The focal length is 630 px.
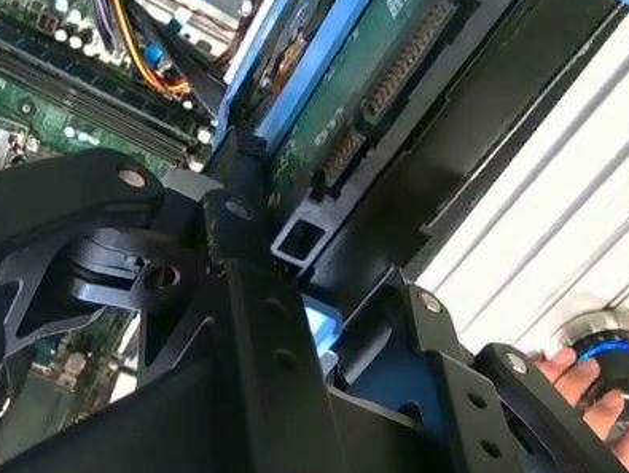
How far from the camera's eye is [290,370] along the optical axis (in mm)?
83

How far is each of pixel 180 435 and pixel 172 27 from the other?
0.28 meters

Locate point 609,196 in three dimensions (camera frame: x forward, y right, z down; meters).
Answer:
(0.445, 0.199, -0.027)

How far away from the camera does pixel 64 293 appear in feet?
0.34

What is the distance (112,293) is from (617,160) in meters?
0.41

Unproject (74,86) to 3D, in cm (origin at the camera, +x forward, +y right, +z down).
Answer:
(36.1, -14.2, -8.9)

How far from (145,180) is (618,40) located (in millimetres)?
371

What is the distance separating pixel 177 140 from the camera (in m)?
0.38

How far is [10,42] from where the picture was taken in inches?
13.49

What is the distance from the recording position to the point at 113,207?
0.10 meters

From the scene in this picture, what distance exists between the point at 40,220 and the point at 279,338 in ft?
0.13

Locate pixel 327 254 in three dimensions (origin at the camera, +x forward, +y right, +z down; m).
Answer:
(0.132, 0.002, 0.004)

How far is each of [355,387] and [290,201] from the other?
0.131 feet

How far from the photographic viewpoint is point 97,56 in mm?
357

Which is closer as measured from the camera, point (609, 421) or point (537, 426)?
point (537, 426)

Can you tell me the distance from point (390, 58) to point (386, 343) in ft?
0.18

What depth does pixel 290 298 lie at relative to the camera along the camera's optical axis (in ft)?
0.32

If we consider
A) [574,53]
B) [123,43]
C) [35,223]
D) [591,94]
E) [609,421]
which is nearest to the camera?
[35,223]

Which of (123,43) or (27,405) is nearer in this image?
(123,43)

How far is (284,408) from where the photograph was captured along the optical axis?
0.249ft

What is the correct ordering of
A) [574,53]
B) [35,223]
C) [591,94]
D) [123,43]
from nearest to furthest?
1. [35,223]
2. [574,53]
3. [123,43]
4. [591,94]

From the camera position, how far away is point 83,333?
0.47 metres

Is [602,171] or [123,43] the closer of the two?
[123,43]
